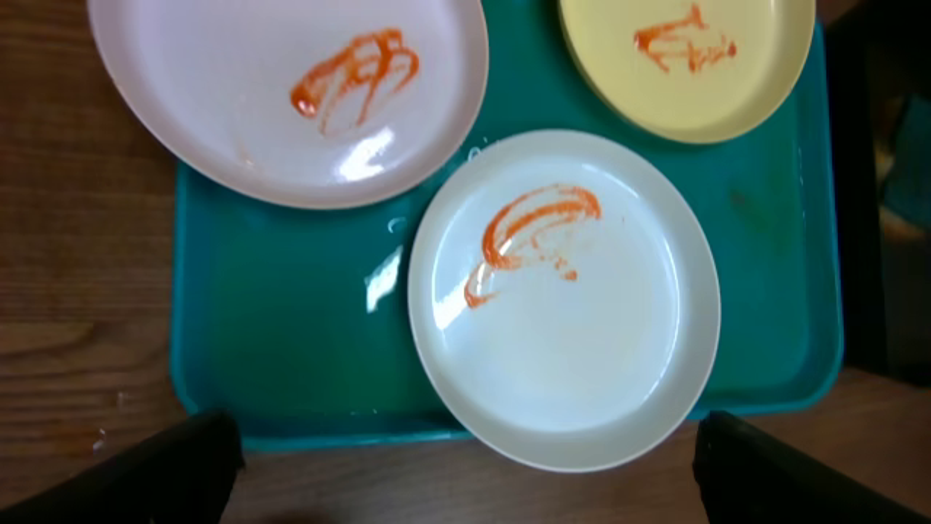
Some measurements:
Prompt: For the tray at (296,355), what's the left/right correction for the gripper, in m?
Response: left: 0.089 metres

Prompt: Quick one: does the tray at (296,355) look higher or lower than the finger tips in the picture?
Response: higher

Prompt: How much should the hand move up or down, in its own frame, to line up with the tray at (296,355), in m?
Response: down: 0.079 metres

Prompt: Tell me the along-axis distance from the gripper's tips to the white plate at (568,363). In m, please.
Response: about 0.155 metres

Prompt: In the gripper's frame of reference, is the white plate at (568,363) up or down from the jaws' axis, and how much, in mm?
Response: down: 104 millimetres

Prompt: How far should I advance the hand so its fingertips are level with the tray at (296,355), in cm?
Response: about 12.8 centimetres

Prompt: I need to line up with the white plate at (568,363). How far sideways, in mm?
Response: right: 60 millimetres

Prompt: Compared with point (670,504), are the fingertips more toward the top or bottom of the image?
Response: top

